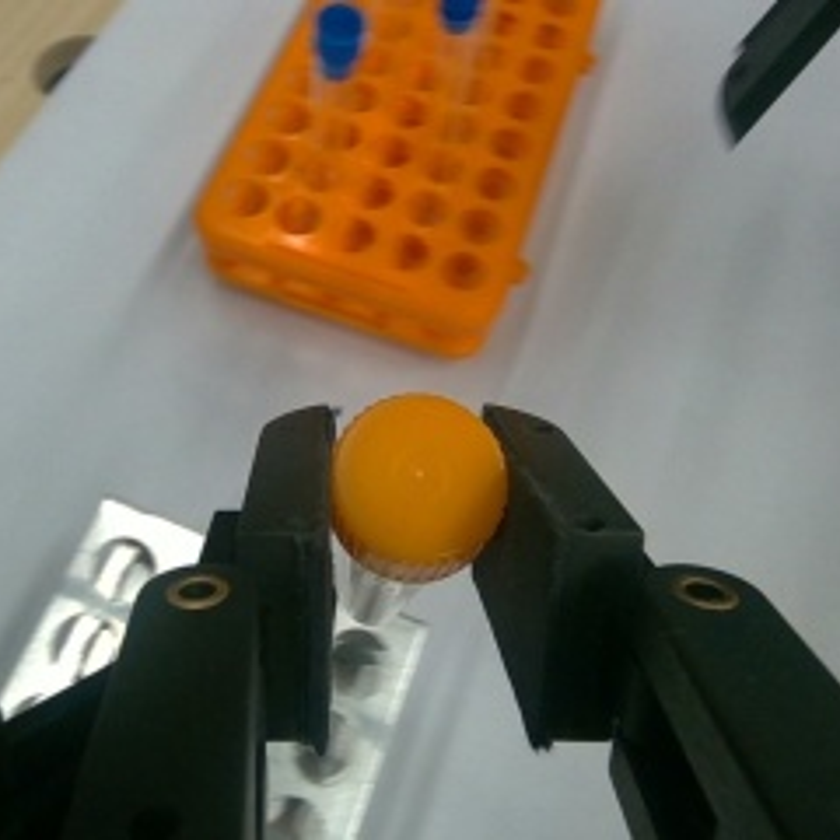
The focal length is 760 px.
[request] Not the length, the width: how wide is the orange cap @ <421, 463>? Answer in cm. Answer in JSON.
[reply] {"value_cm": 1.9}
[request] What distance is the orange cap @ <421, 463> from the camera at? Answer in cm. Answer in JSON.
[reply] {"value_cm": 8.1}
